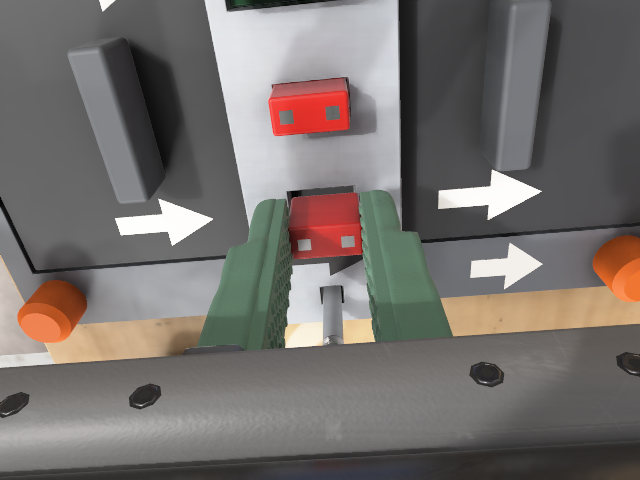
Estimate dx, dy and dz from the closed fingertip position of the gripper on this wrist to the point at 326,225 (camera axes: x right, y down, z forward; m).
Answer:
(0.000, 0.002, -0.012)

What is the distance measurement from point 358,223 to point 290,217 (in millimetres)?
23

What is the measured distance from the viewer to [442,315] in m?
0.100

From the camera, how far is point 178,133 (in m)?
0.178

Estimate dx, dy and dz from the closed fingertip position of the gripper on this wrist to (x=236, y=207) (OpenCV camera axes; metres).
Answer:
(-0.036, -0.007, 0.030)

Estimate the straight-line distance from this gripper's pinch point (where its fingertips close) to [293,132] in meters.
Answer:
0.032

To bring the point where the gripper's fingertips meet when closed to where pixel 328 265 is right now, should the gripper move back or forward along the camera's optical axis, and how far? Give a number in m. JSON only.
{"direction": "forward", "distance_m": 0.028}

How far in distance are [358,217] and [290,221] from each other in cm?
2.2

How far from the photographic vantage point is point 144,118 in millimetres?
169

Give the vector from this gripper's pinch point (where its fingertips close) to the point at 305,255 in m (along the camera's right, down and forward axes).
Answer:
(-0.007, 0.012, -0.007)

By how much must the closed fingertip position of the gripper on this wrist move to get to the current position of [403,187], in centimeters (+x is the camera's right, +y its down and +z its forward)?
(3.1, -1.4, 2.5)

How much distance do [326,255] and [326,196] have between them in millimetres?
24

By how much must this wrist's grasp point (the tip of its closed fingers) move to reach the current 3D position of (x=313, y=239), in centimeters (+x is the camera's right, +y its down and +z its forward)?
(-0.4, 0.6, -1.0)

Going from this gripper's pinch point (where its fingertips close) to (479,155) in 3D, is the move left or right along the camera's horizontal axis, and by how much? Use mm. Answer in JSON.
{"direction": "right", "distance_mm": 58}

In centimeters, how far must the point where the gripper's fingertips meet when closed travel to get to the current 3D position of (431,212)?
5.3

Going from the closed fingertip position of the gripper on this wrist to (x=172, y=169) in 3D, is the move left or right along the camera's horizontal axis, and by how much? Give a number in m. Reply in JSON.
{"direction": "left", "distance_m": 0.059}

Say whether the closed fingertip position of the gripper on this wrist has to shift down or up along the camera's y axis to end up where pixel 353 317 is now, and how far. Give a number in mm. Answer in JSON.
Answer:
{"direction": "down", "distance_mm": 40}

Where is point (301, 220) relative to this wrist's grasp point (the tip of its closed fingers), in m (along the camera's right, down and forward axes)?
(-0.008, 0.000, -0.008)

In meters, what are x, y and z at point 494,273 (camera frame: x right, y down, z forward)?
(0.075, 0.014, 0.207)

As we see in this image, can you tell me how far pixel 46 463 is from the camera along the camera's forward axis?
64 mm
